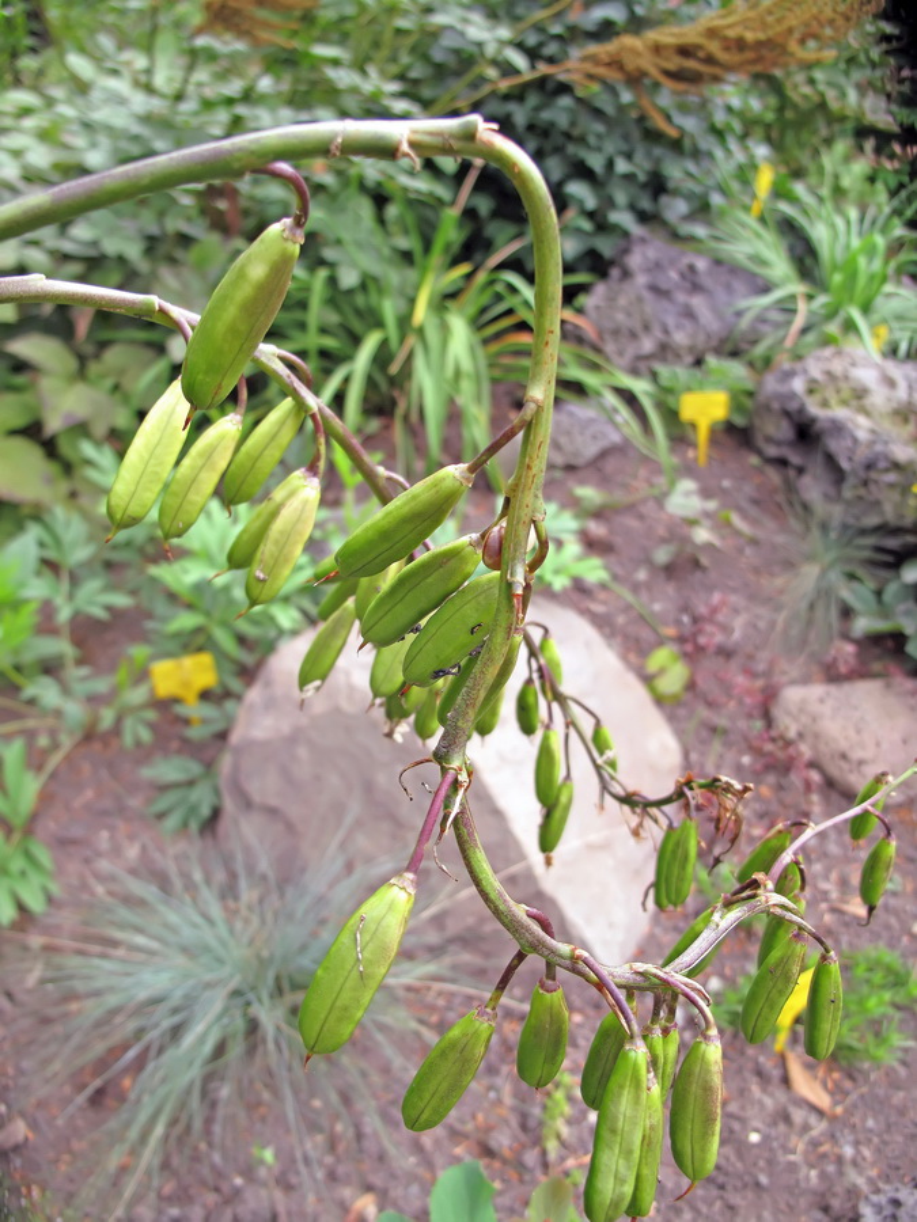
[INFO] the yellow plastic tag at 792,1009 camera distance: 93 centimeters
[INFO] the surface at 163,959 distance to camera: 121 centimeters
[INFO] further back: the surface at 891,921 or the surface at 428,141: the surface at 891,921
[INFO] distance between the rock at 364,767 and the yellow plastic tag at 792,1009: 49 centimeters
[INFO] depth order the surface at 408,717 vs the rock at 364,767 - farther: the rock at 364,767
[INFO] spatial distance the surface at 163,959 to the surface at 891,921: 65 centimeters
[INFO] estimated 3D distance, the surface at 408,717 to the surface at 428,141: 27 centimeters
